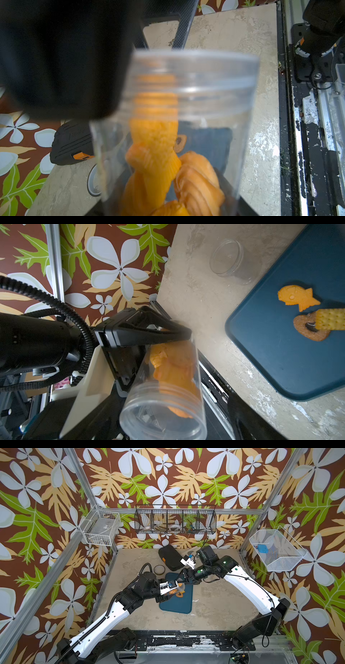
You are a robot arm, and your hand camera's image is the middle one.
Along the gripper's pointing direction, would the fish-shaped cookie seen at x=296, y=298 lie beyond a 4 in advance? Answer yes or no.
yes
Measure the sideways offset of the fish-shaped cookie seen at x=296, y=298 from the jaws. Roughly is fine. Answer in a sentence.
The sideways correction needed to align the end effector with the fish-shaped cookie seen at x=296, y=298 is 9 in right.
